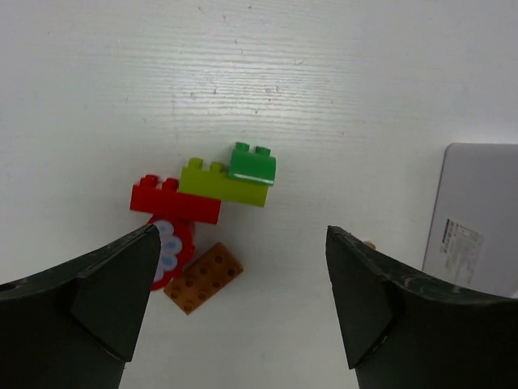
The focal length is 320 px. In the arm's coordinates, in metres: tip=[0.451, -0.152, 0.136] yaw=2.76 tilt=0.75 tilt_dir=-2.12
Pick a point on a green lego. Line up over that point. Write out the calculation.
Green lego: at (211, 182)
Going straight down, the gripper lands at: (229, 203)
Error right in the image ≈ -0.013 m
Error up in the image ≈ 0.015 m
Image right, in the arm's axes = (cos(yaw), sin(yaw)) = (cos(2.76), sin(2.76)) = (-0.928, 0.372)
Image up, in the arm's axes = (-sin(yaw), cos(yaw)) = (-0.372, -0.928)
Move = error right × image right + error up × image up = -0.013 × (-0.928, 0.372) + 0.015 × (-0.372, -0.928) = (0.006, -0.019) m
New position = tip + move = (0.451, -0.152) + (0.006, -0.019) = (0.457, -0.171) m
Distance to move = √(0.006² + (-0.019)²) = 0.01992 m
Lined up before moving (within 0.02 m)? 0.01992 < 0.02, so yes
